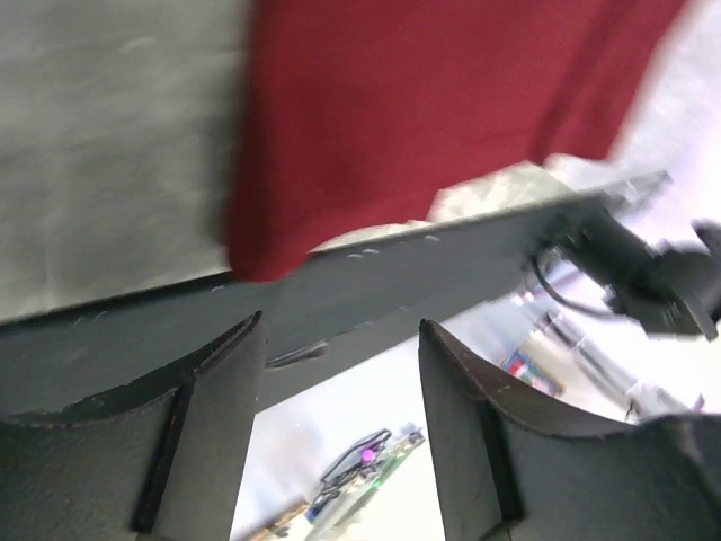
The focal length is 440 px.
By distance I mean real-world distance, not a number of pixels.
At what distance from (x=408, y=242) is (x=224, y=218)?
12.0cm

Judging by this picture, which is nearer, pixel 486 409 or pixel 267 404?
pixel 486 409

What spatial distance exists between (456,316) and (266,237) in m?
0.285

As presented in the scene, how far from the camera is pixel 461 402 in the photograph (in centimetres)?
8.7

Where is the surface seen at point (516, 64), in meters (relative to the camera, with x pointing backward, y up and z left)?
(-0.188, 0.089, -0.068)

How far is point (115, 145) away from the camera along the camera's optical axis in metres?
0.108

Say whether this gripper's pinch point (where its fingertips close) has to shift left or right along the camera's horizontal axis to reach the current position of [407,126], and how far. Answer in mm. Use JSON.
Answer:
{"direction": "right", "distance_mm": 24}

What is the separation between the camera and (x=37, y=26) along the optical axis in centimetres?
8.4

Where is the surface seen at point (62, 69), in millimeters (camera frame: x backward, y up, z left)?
(-91, 42, 62)

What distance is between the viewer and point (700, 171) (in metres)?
0.628

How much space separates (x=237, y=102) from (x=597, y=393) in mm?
856

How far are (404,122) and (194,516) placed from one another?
14.1 cm

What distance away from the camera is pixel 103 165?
0.110m

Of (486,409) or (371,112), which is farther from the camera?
(371,112)

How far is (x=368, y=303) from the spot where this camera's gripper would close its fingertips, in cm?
11.6

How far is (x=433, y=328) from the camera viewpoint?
0.421 ft

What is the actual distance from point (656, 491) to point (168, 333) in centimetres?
16.4

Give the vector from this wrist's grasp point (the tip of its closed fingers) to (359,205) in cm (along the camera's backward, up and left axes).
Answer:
(-2.7, 4.5, -0.6)

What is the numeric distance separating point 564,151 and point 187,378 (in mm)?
272

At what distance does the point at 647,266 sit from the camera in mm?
413

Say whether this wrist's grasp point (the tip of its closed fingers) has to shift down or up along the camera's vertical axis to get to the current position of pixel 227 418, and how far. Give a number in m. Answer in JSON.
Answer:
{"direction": "down", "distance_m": 0.018}

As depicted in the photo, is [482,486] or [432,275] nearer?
[482,486]

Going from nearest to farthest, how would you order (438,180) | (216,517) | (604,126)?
(216,517)
(438,180)
(604,126)

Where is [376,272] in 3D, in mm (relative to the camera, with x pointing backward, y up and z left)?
(-243, 1, -10)

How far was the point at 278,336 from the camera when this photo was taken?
22.2cm

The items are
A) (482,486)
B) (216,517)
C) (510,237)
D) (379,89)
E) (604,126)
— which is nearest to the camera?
(482,486)

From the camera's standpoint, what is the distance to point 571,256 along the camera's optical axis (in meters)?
0.464
